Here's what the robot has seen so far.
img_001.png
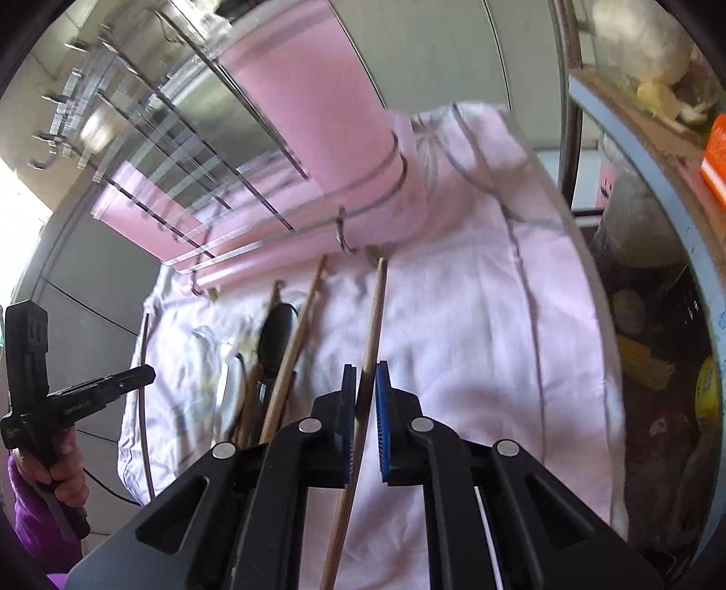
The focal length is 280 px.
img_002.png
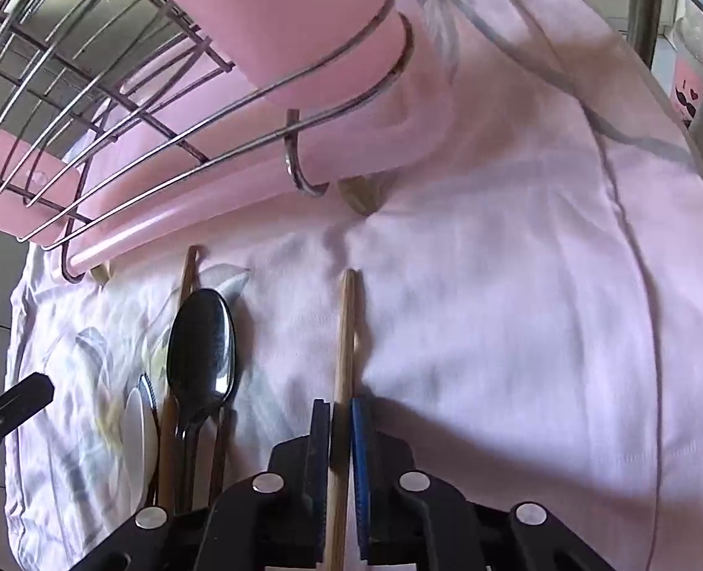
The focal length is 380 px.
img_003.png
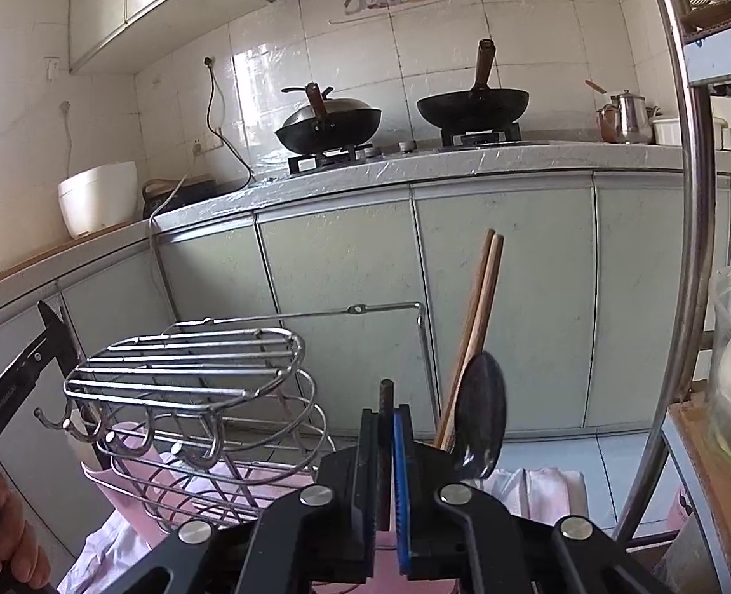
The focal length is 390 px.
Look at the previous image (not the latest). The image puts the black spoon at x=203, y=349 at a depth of 14 cm.
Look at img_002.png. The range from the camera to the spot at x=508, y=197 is 12 cm.
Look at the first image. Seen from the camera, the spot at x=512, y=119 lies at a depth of 20 cm.
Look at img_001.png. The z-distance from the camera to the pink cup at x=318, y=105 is 11 cm.
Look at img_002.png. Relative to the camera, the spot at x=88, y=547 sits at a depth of 15 cm.
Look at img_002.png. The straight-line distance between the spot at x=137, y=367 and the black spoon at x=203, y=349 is 6 cm.
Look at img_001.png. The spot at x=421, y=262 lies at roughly 18 cm from the camera.
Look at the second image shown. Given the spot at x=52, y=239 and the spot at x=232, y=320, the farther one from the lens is the spot at x=52, y=239.
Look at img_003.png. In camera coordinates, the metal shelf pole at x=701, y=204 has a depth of 26 cm.
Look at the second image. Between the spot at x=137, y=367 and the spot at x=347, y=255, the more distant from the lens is the spot at x=137, y=367.
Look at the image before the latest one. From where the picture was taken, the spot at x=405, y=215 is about 14 cm away.
